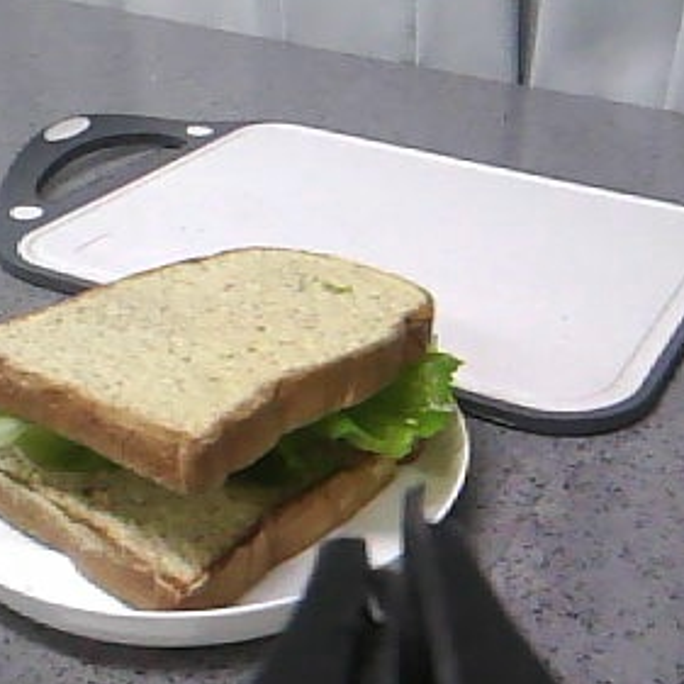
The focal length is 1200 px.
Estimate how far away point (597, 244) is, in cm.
60.1
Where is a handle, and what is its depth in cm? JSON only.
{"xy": [30, 200], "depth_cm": 62.0}
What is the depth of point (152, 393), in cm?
34.7
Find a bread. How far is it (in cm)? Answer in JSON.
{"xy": [149, 366], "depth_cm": 36.4}
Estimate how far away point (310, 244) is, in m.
0.59
